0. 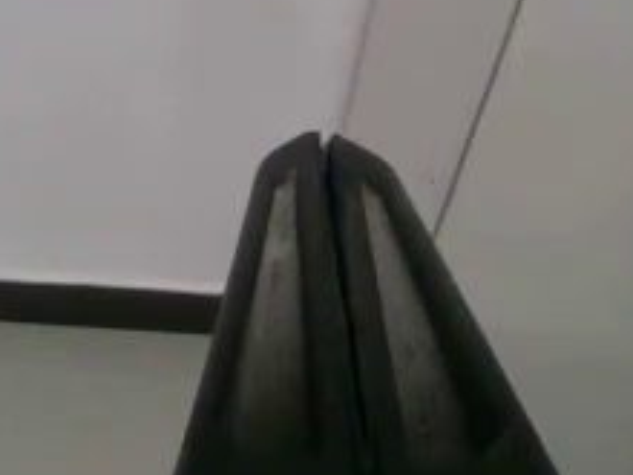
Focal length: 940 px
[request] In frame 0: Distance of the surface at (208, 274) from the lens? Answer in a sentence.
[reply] The surface at (208, 274) sits about 0.990 metres away.
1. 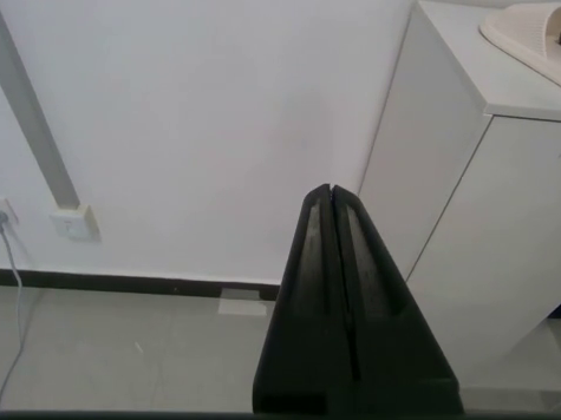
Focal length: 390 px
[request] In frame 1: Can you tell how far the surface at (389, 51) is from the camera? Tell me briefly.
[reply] Maybe 0.545 metres.
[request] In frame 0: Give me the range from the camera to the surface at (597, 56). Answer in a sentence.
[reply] The surface at (597, 56) sits about 0.474 metres away.
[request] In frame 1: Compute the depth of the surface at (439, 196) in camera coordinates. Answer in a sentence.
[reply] Its depth is about 0.386 metres.
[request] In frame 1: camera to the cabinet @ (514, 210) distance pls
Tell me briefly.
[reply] 0.369 metres.
